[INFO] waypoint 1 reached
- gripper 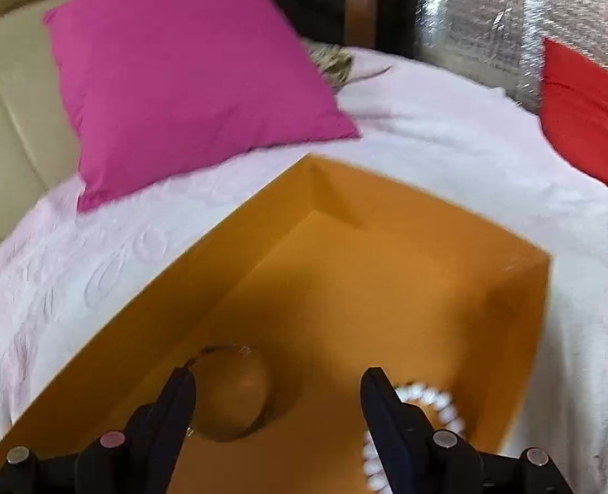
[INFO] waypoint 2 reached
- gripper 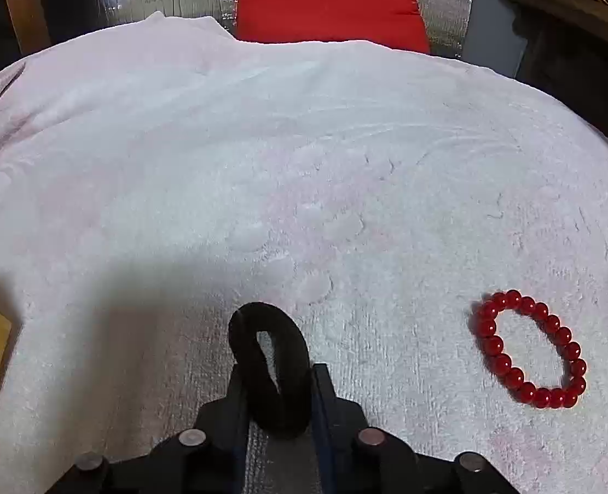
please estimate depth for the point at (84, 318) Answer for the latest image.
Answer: The depth is 0.137 metres.
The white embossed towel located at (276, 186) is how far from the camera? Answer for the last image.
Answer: 0.198 metres, roughly.
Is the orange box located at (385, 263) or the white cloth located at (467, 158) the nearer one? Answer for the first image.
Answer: That would be the orange box.
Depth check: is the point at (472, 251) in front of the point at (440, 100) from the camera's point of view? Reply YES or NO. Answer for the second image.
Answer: YES
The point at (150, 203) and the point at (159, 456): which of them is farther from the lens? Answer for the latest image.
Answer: The more distant is the point at (150, 203).
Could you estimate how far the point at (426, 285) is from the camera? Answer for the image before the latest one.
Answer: That's 0.240 metres.
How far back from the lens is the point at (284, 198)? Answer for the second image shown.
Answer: That's 0.191 metres.
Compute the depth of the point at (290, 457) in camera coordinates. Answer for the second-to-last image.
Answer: Depth: 0.155 metres.
